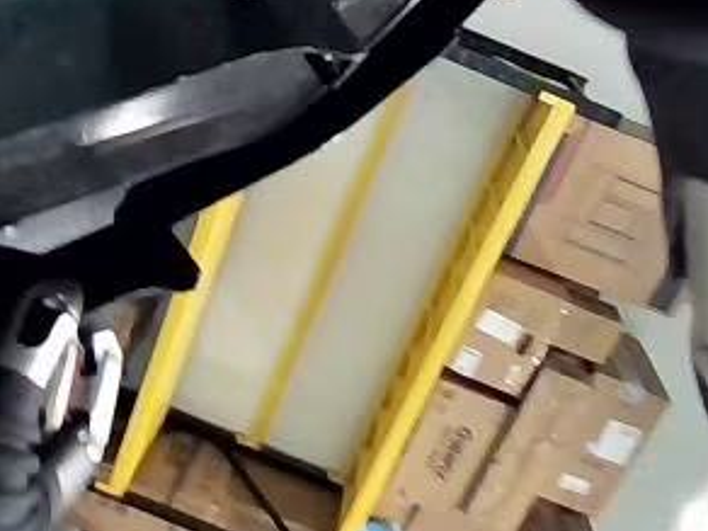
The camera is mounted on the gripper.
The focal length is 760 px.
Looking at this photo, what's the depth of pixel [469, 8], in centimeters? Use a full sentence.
Relative to the camera, pixel [469, 8] sits at a depth of 28.7cm.
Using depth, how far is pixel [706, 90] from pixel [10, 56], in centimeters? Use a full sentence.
The vector from pixel [706, 90] to pixel [10, 56] has a length of 14.2cm.
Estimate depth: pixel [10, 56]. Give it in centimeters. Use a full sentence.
Pixel [10, 56] has a depth from the camera of 15.9cm.
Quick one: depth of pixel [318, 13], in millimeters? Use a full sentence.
In camera coordinates, pixel [318, 13] has a depth of 196mm.
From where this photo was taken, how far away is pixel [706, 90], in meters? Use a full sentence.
Seen from the camera, pixel [706, 90] lies at a depth of 0.073m.
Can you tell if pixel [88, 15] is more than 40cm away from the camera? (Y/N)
N.
